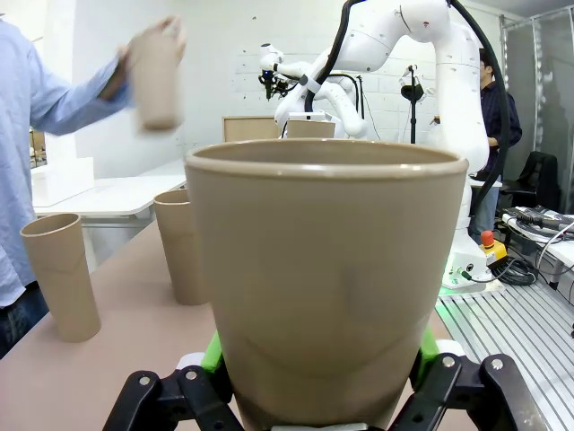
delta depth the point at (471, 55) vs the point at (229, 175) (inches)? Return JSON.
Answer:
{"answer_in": 19.6}
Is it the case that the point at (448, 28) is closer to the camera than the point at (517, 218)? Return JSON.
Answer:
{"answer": true}
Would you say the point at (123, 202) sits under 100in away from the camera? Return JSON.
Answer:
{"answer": true}
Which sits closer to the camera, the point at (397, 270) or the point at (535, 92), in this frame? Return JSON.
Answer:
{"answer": "point at (397, 270)"}
